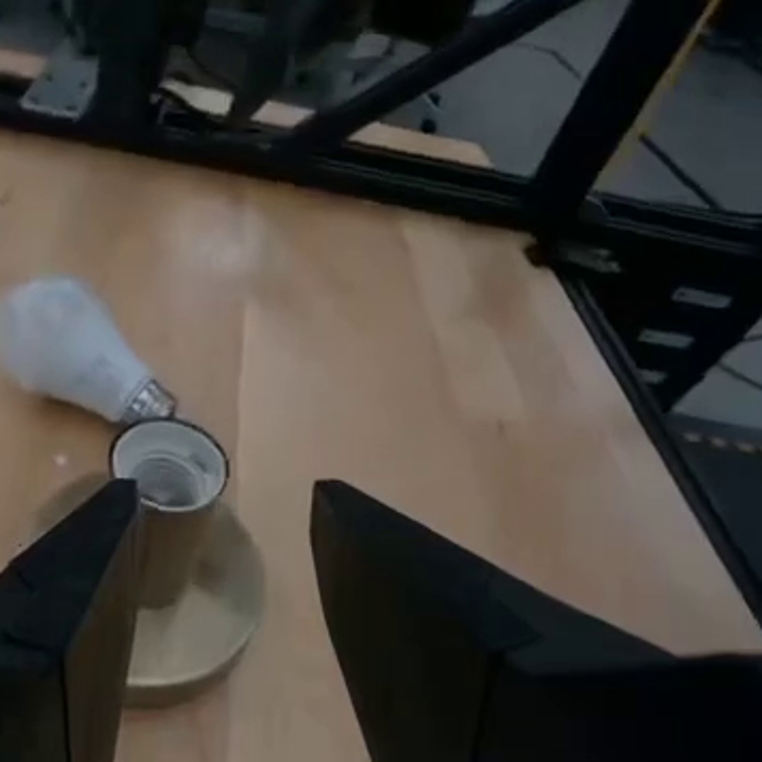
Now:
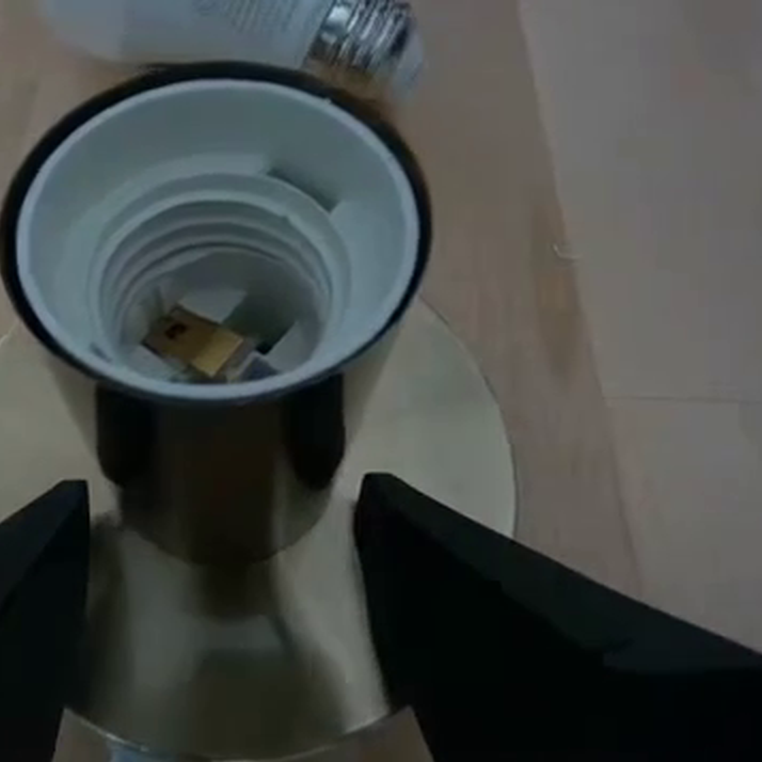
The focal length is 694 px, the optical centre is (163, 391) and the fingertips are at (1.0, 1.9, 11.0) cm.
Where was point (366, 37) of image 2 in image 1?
[155, 408]
